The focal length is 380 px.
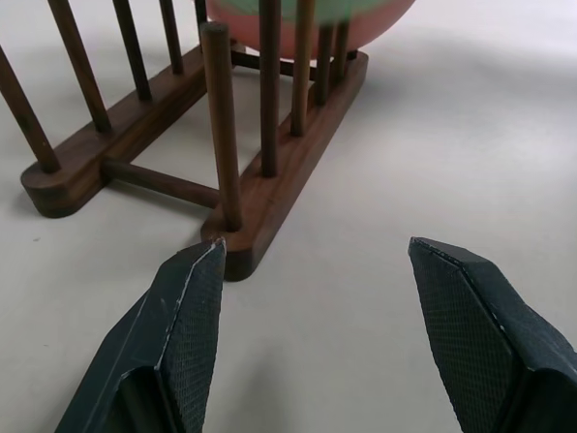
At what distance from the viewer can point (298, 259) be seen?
0.160 meters

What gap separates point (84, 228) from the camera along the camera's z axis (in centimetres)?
16.9

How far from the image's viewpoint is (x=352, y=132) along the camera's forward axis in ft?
0.757

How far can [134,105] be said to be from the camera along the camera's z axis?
0.746 feet

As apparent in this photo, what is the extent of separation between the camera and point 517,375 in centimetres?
6.0

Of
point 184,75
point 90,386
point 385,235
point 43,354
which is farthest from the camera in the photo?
point 184,75

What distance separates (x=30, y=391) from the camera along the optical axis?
117 millimetres

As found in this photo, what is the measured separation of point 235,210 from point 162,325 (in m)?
0.089

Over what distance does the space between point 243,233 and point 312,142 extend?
7.3 cm

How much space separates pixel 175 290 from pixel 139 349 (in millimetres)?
13

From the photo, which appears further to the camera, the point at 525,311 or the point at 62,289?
the point at 62,289

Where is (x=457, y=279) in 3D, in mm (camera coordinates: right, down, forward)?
(34, 13, 77)

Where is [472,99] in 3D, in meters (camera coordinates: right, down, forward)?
(0.127, -0.081, 0.264)

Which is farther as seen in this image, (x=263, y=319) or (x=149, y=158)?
(x=149, y=158)

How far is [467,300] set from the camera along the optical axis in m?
0.073

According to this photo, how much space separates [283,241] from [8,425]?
111 mm

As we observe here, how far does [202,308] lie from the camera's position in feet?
0.264

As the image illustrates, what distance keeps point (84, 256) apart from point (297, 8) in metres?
0.141

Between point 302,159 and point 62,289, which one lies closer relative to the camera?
point 62,289

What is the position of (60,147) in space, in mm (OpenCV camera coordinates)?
(-116, -35, 192)

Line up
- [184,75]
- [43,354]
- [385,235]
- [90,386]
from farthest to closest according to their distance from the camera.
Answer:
[184,75] → [385,235] → [43,354] → [90,386]

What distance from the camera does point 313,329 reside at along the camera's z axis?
0.136 metres

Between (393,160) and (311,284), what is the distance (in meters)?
0.097
